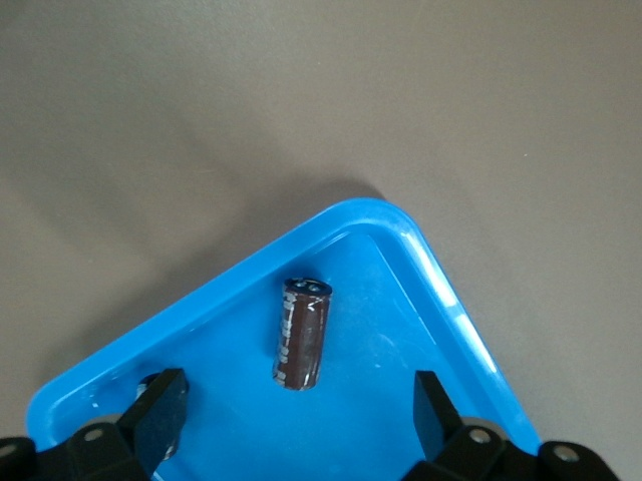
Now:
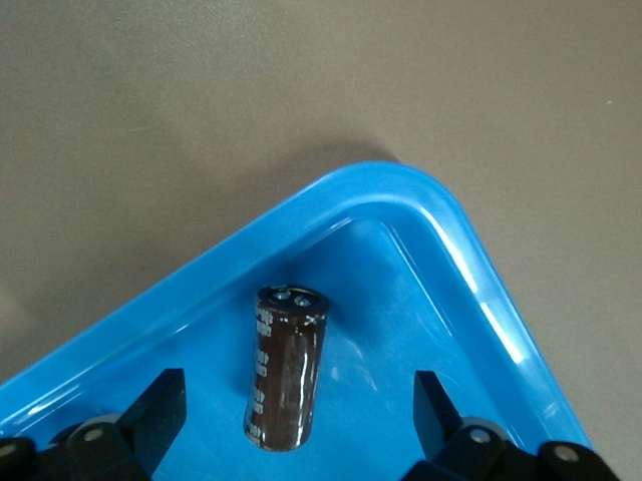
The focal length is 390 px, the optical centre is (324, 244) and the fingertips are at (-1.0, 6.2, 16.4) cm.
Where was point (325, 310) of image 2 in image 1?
[329, 294]
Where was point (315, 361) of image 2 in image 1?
[322, 328]
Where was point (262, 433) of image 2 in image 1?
[286, 377]
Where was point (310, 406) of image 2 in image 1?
[319, 358]
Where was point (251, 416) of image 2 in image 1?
[278, 365]
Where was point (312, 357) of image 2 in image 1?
[320, 325]
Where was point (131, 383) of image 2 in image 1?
[192, 345]
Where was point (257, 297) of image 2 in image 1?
[284, 284]
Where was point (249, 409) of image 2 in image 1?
[276, 360]
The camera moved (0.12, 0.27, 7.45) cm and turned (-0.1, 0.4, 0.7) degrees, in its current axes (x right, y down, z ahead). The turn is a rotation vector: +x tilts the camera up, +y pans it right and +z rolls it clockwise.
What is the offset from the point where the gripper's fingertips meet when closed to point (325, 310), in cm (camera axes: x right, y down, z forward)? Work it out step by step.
In image 1: (329, 294)
Lens distortion: small
Corrected for the turn = (329, 294) rotated by (0.1, -0.4, -0.7) degrees = (327, 293)
Parallax in y = 293 - 310 = -17 px
Pixels from centre = 293 - 244 = 49 px
Depth = (focal length * move down - pixels from centre * move ahead) / parallax = (390 * 0.27 - 49 * 7.45) / (-17) = (105.3 - 365.05) / (-17) = -259.75 / (-17) = 15.3 cm
Right of the camera = (x - centre x) * depth / focal length = (325 - 324) * 15.3 / 390 = 0.0 cm
Down from the camera = (y - centre y) * depth / focal length = (310 - 244) * 15.3 / 390 = 2.6 cm
Offset = (right, down, depth) - fingertips = (0.0, 2.6, 15.3) - (-1.0, 6.2, 16.4) = (1.0, -3.6, -1.1) cm
Between the fingers? no
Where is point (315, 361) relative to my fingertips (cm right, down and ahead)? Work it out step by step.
In image 1: (322, 328)
Lens distortion: small
Corrected for the turn = (322, 328) rotated by (0.1, -0.4, -0.7) degrees = (320, 327)
Parallax in y = 327 - 361 = -34 px
Pixels from centre = 327 - 244 = 83 px
Depth = (focal length * move down - pixels from centre * move ahead) / parallax = (390 * 0.27 - 83 * 7.45) / (-34) = (105.3 - 618.35) / (-34) = -513.05 / (-34) = 15.1 cm
Right of the camera = (x - centre x) * depth / focal length = (315 - 324) * 15.1 / 390 = -0.3 cm
Down from the camera = (y - centre y) * depth / focal length = (361 - 244) * 15.1 / 390 = 4.5 cm
Offset = (right, down, depth) - fingertips = (-0.3, 4.5, 15.1) - (-1.0, 6.2, 16.4) = (0.7, -1.7, -1.3) cm
Between the fingers? maybe
